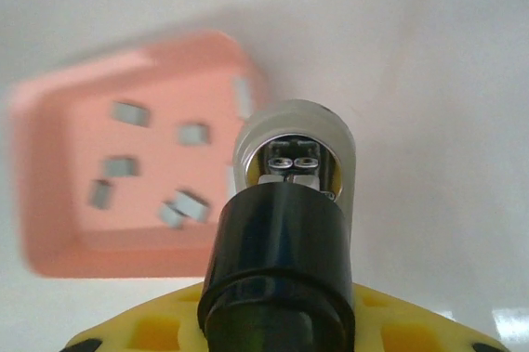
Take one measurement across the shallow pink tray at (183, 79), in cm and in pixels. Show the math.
Real size ≈ 14.1 cm
Edges: (134, 51), (148, 275)
Size in the image = √((148 − 134)² + (275 − 51)²) = 224 px
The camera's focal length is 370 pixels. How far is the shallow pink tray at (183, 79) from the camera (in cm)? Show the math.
Depth = focal length × real size ÷ size in the image = 370 × 14.1 ÷ 224 = 23.3 cm
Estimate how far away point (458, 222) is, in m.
0.193
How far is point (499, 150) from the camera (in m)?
0.185
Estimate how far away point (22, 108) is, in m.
0.249
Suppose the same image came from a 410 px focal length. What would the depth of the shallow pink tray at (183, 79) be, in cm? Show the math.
Depth = focal length × real size ÷ size in the image = 410 × 14.1 ÷ 224 = 25.8 cm
